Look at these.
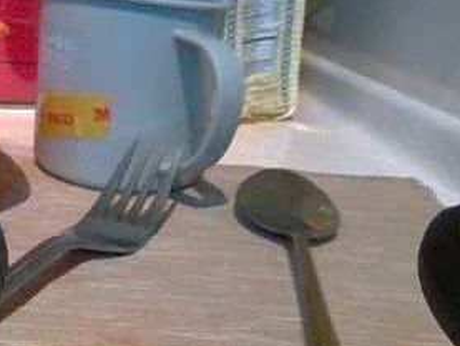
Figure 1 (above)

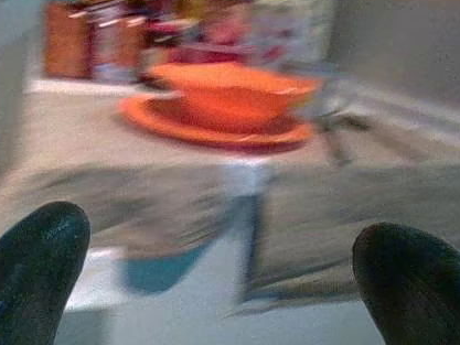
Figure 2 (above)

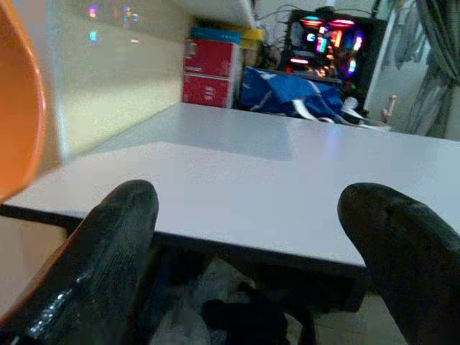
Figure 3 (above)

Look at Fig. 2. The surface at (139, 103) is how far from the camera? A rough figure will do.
22 inches from the camera.
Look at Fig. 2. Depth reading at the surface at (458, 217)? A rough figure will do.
Maybe 23 inches.
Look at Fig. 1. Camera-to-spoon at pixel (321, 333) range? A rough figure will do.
It's roughly 7 inches from the lens.
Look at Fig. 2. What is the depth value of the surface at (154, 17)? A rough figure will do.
Somewhere near 31 inches.
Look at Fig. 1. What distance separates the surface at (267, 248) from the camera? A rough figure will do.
The camera is 9 inches from the surface at (267, 248).
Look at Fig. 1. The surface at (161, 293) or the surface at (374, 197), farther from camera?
It would be the surface at (374, 197).
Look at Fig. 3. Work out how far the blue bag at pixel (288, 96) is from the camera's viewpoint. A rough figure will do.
Close to 38 inches.
